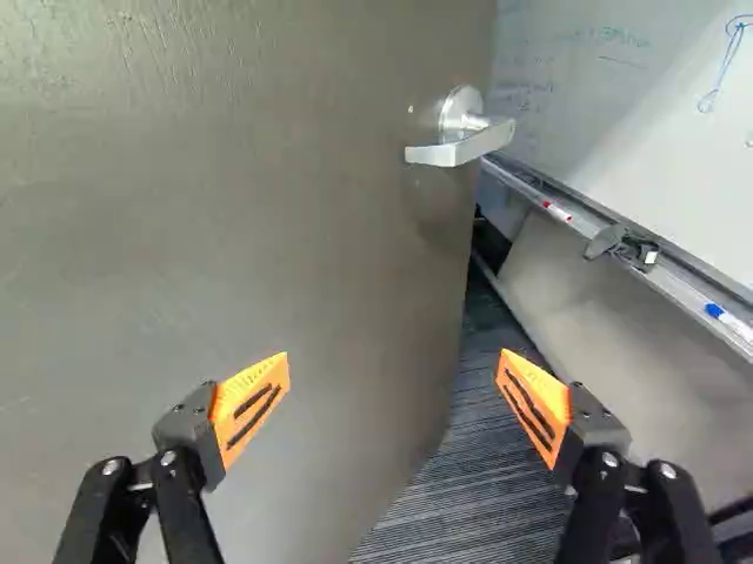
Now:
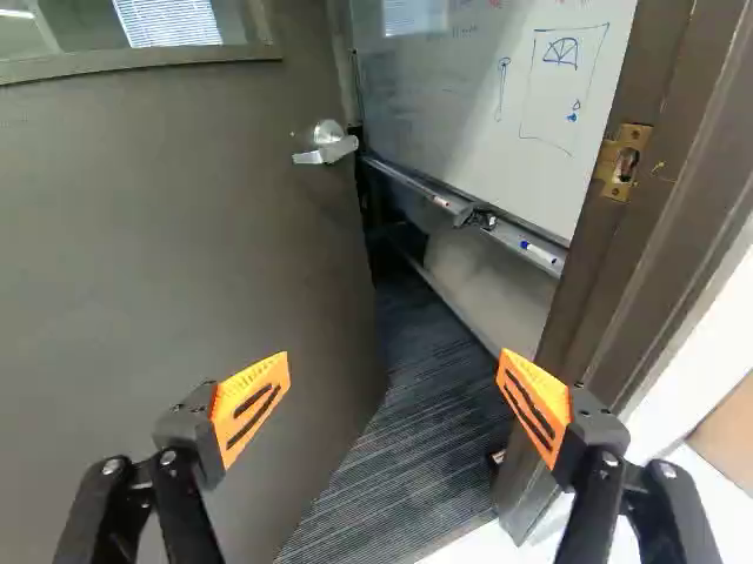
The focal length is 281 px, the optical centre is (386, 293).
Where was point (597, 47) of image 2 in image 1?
out of view
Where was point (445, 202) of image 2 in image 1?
[566, 215]
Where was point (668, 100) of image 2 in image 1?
out of view
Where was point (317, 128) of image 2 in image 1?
[448, 102]
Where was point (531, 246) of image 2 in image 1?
[725, 314]
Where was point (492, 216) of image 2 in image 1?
[651, 251]
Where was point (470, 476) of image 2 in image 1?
out of view
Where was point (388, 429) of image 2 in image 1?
[443, 485]
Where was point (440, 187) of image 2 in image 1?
[557, 191]
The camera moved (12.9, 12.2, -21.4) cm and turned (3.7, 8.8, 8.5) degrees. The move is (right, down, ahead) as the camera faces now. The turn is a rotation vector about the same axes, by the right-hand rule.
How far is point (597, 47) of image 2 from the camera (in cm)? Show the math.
In image 1: out of view, so can't triangulate
Depth by eye: about 51.9 cm
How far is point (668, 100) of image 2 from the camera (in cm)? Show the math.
In image 1: out of view, so can't triangulate
Depth by eye: about 21.5 cm
